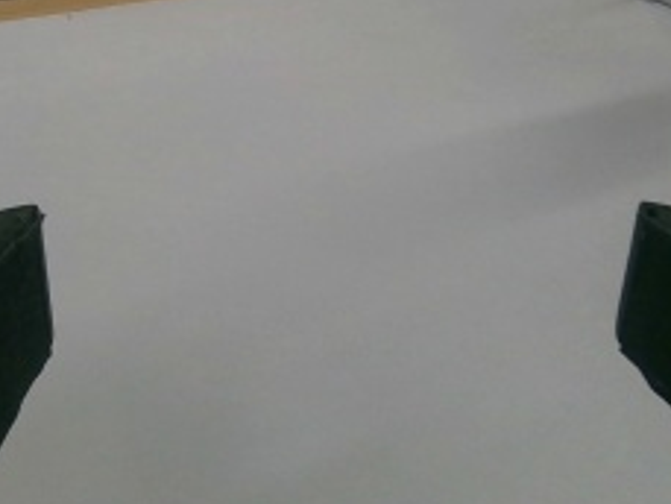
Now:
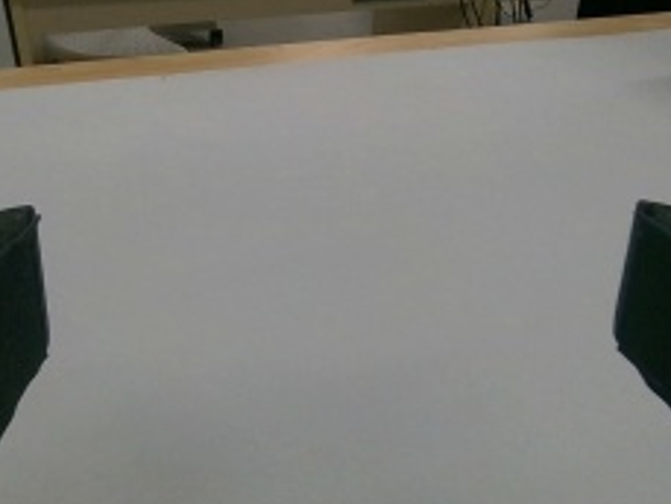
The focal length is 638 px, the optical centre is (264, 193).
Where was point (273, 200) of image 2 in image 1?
[187, 143]
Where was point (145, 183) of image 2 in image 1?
[48, 133]
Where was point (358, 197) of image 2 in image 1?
[277, 134]
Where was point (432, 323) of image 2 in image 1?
[351, 264]
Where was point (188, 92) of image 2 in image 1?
[97, 30]
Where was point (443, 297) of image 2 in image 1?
[363, 235]
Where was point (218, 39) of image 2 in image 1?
out of view
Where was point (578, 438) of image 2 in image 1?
[496, 373]
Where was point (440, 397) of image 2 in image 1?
[358, 342]
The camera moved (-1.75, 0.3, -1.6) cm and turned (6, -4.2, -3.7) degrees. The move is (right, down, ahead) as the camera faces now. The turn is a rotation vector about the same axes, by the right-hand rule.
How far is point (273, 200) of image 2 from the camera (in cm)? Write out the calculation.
Match in image 1: (187, 143)
Lens distortion: small
Without the rotation = (187, 143) rotated by (-6, 4.2, 3.7) degrees = (235, 207)
Parallax in x = 235 − 273 = -38 px
Pixels from centre = 235 − 264 = -29 px
Depth = (focal length × move right − pixels from centre × move ahead) ÷ parallax = (638 × (-1.75) − (-29) × (-1.6)) ÷ (-38) = (-1116.5 − 46.4) ÷ (-38) = -1162.9 ÷ (-38) = 30.6 cm
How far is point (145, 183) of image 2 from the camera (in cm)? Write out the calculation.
Match in image 1: (48, 133)
Lens distortion: small
Without the rotation = (48, 133) rotated by (-6, 4.2, 3.7) degrees = (102, 189)
Parallax in x = 102 − 145 = -43 px
Pixels from centre = 102 − 264 = -162 px
Depth = (focal length × move right − pixels from centre × move ahead) ÷ parallax = (638 × (-1.75) − (-162) × (-1.6)) ÷ (-43) = (-1116.5 − 259.2) ÷ (-43) = -1375.7 ÷ (-43) = 32.0 cm
